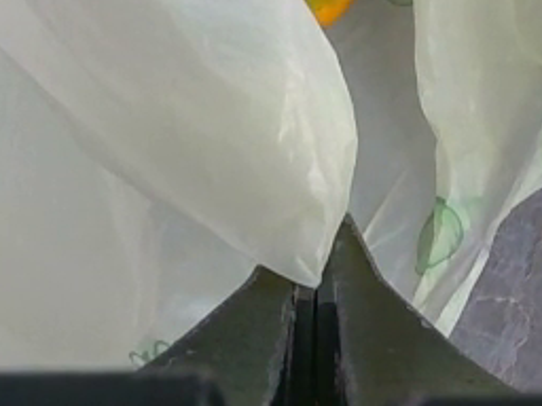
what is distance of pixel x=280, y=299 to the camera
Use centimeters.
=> around 10.5cm
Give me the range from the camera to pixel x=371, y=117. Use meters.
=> around 0.380m
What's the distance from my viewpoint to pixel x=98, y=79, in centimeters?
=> around 13.2cm
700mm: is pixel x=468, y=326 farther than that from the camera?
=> nope
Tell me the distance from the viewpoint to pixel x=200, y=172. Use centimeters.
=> around 12.5cm
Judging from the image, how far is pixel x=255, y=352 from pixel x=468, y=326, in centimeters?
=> around 34.4cm
